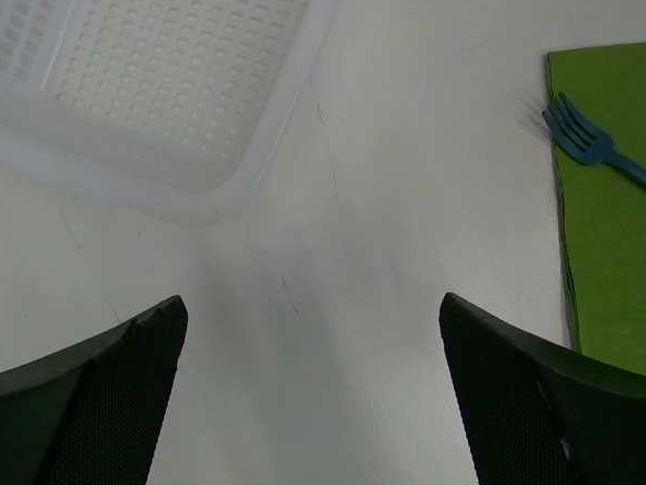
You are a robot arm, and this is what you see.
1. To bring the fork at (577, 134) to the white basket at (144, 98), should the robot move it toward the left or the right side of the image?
left
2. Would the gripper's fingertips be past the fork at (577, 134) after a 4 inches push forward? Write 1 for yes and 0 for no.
0
